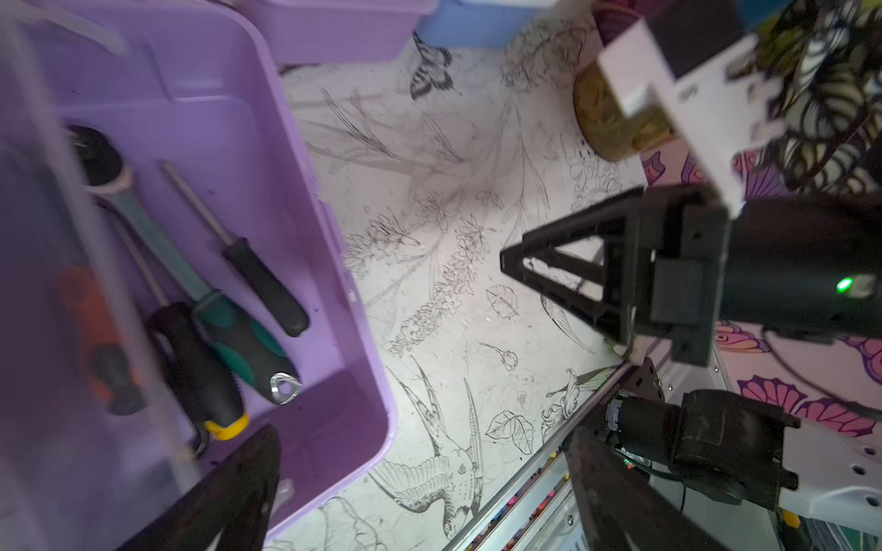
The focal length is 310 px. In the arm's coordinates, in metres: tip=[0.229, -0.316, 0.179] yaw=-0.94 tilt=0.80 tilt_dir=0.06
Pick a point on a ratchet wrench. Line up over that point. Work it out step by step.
Ratchet wrench: at (228, 329)
Going straight down, the gripper lands at: (322, 375)
Offset right in the picture ≈ -0.065 m
Offset up in the picture ≈ 0.034 m
Picture right, in the arm's axes = (cos(yaw), sin(yaw)) = (cos(-0.94), sin(-0.94)) = (0.590, -0.808)
Picture up, in the arm's axes = (-sin(yaw), cos(yaw)) = (0.808, 0.590)
Move = offset right · picture right + offset up · picture up = -0.065 · (0.590, -0.808) + 0.034 · (0.808, 0.590) = (-0.011, 0.073) m
Target = tip + move = (0.229, -0.316) + (-0.011, 0.073) = (0.218, -0.243) m
Distance to move = √((-0.011)² + 0.073²) = 0.074 m
Lined up already (within 0.02 m)? 0.074 ≥ 0.02, so no
